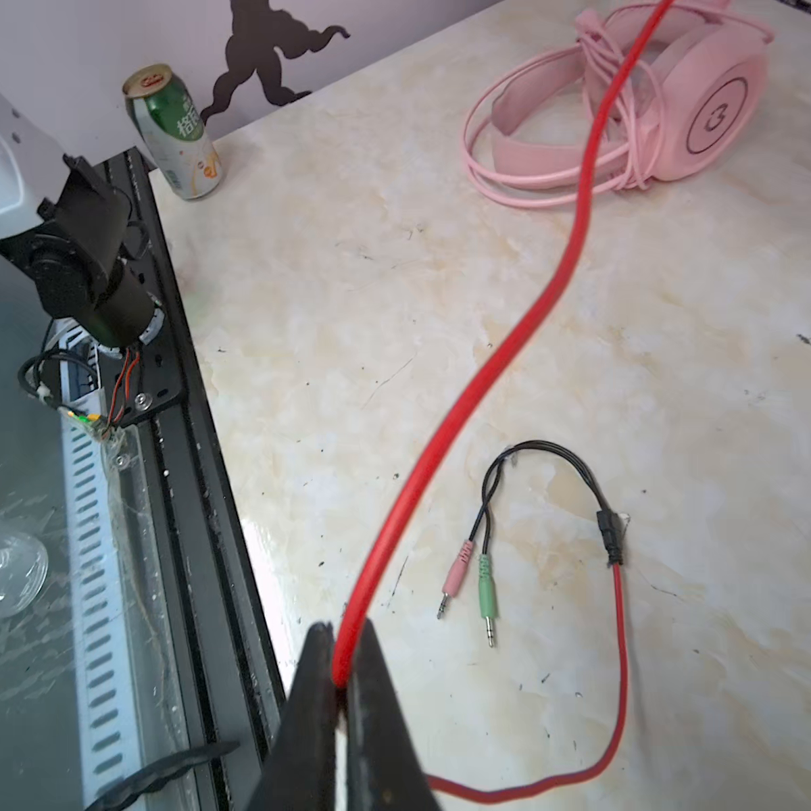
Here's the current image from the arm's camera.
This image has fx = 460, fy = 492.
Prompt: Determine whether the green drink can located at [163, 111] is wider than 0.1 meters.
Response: no

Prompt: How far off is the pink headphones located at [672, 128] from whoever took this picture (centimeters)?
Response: 34.6 centimeters

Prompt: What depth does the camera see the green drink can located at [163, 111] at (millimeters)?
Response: 454 millimeters

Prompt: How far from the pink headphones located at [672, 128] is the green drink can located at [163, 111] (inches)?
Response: 17.7 inches

